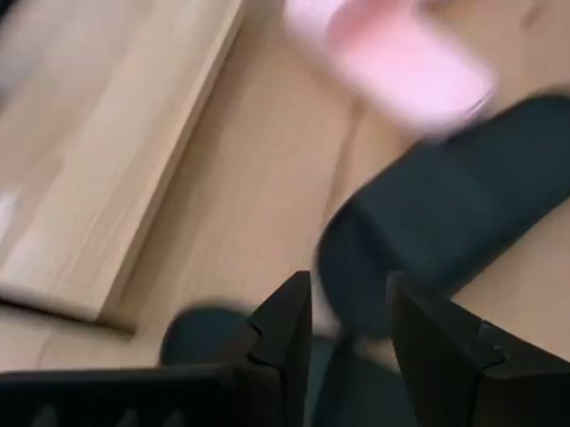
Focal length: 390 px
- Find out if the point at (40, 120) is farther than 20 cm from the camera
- yes
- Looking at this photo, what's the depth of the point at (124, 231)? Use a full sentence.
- The depth of the point at (124, 231) is 27.5 cm.
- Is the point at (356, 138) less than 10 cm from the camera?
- no
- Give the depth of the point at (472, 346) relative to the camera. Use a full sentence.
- The point at (472, 346) sits 6.0 cm from the camera.
